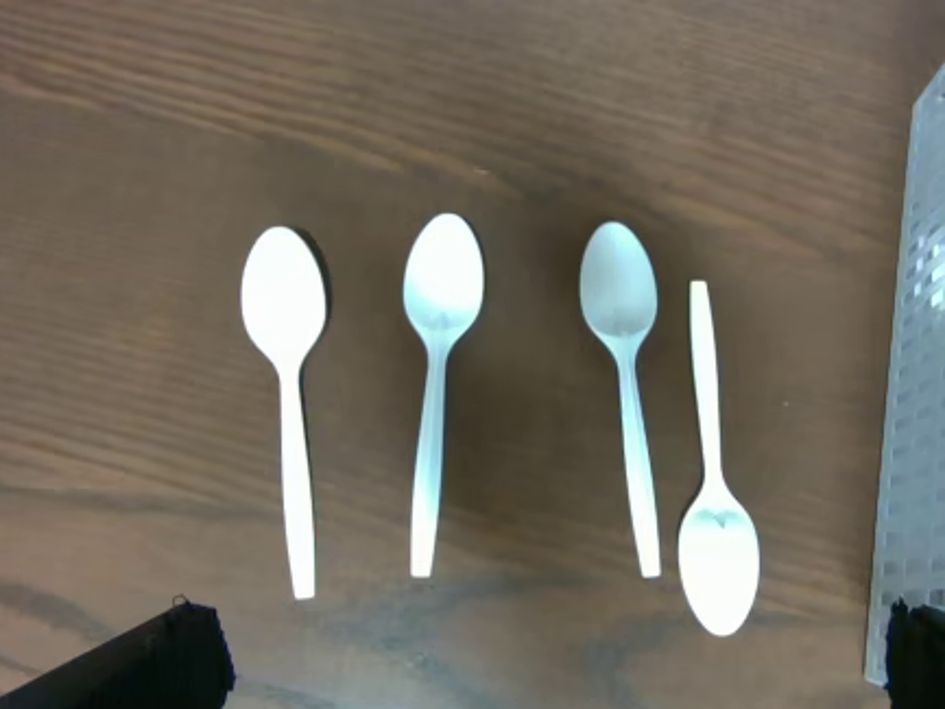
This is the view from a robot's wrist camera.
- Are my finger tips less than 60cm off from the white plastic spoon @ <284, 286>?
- yes
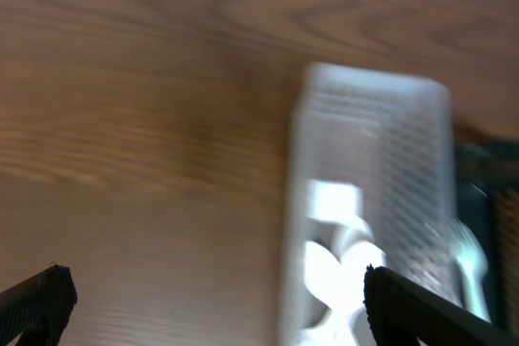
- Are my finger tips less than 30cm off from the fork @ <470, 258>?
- no
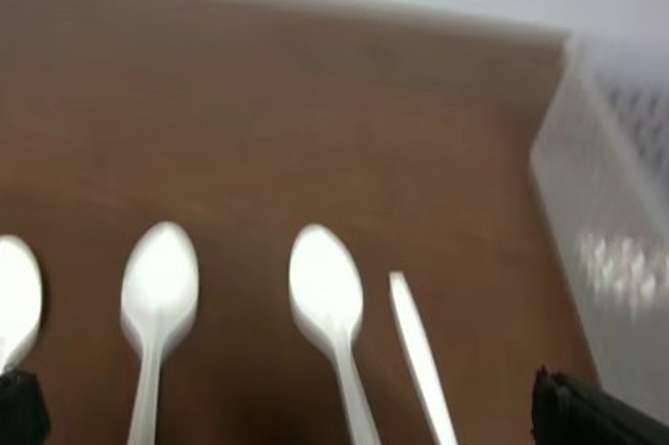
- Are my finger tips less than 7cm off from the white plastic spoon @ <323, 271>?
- no
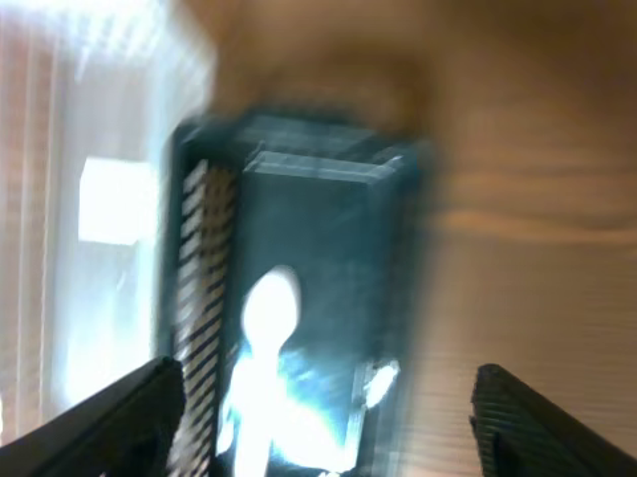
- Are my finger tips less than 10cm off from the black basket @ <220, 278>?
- no
